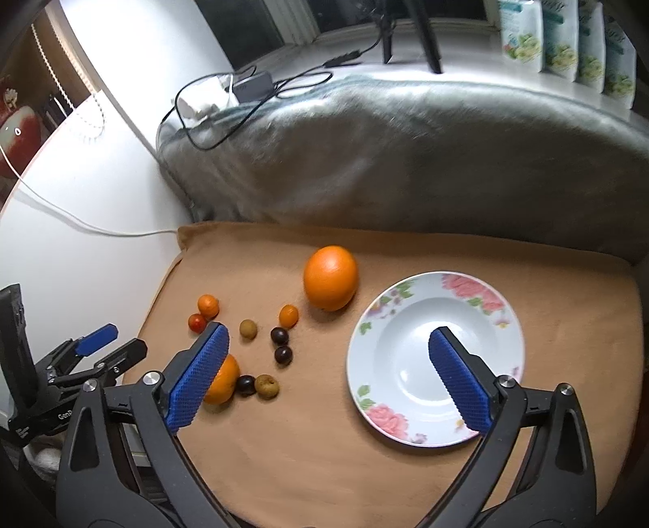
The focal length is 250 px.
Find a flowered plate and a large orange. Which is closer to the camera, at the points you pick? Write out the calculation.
Flowered plate: at (397, 389), depth ≈ 22.2 cm
Large orange: at (329, 277), depth ≈ 26.9 cm
Comparison: 22.2 < 26.9
Answer: flowered plate
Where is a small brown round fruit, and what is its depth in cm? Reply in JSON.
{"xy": [267, 386], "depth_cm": 25.5}
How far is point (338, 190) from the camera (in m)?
0.274
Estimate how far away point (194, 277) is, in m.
0.426
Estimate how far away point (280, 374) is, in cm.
27.9
